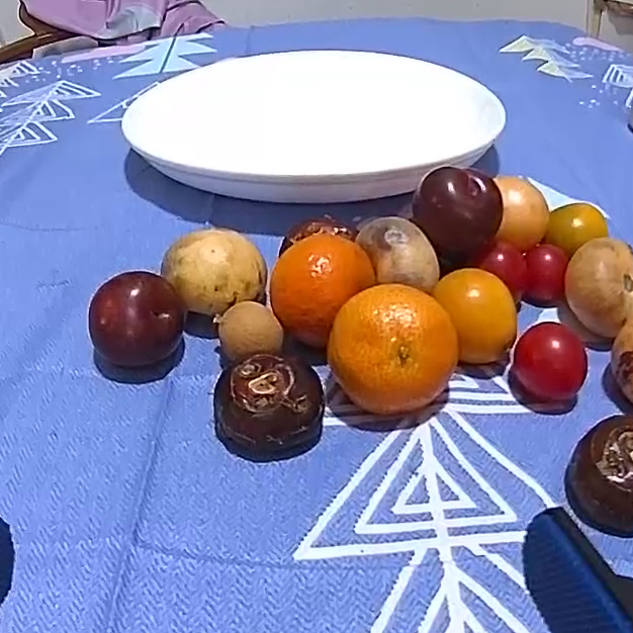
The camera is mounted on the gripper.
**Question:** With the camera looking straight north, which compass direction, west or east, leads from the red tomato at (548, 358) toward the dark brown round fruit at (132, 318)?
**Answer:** west

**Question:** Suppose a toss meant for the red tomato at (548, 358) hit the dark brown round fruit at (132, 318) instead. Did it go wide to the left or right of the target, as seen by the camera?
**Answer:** left

